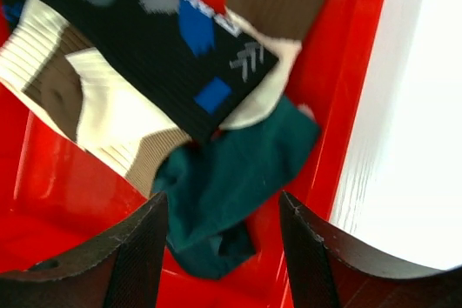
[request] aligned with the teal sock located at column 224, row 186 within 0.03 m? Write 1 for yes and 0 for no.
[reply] 0
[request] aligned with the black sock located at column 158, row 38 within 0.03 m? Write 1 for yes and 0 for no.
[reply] 0
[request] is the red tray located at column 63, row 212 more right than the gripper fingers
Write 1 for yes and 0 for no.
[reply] 0
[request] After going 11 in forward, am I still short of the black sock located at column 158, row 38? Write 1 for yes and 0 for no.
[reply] 0
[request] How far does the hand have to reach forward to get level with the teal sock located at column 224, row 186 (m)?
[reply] 0.045 m
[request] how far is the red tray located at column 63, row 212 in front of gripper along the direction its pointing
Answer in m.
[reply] 0.076 m
